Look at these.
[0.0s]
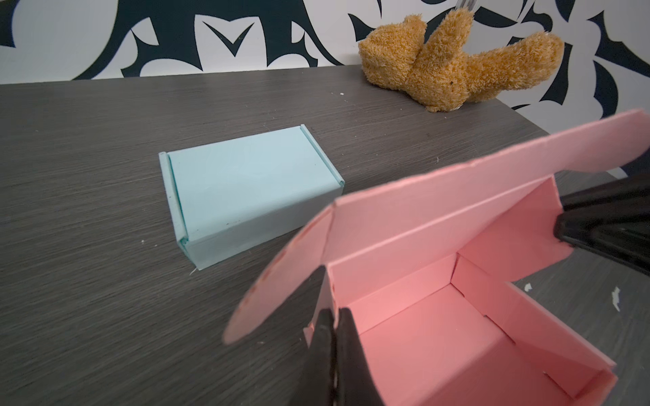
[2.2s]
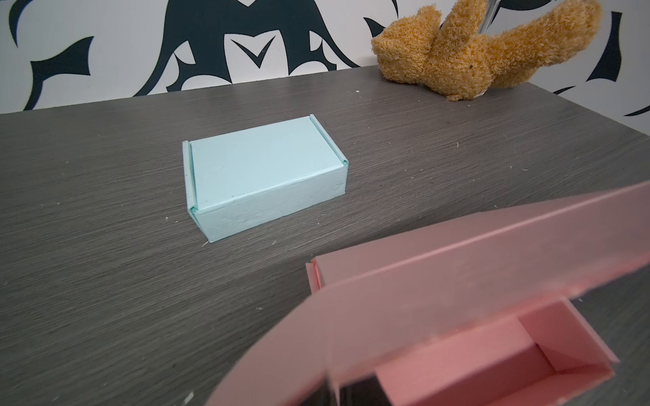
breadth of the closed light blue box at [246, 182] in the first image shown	0.154m.
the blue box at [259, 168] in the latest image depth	0.228m.
